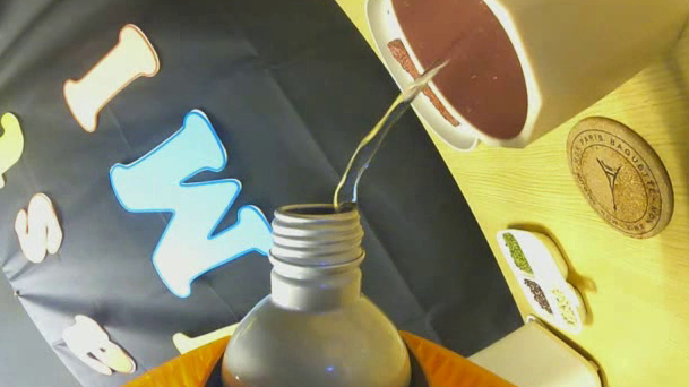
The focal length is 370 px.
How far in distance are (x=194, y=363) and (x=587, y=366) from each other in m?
0.461

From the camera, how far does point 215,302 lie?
71.1cm

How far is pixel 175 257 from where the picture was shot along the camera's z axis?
0.705 metres

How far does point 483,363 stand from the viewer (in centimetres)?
44.3

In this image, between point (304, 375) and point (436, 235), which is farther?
point (436, 235)

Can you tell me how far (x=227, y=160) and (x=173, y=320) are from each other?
1.431 feet

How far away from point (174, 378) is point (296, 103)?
0.618 meters

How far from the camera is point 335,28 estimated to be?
638 mm

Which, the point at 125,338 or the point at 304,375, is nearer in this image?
the point at 304,375

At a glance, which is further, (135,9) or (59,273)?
(59,273)

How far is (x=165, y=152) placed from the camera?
2.243ft

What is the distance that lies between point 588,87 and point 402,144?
56.7 centimetres

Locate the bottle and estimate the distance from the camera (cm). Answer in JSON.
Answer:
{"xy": [316, 346], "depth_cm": 9.7}

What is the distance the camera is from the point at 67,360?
79.0 centimetres

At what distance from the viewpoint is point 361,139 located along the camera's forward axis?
656mm

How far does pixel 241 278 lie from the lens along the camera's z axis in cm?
69.9

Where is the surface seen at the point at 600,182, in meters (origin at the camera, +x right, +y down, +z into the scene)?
(0.176, -0.008, 0.211)

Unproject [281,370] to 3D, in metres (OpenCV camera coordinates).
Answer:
(-0.017, 0.058, 0.094)
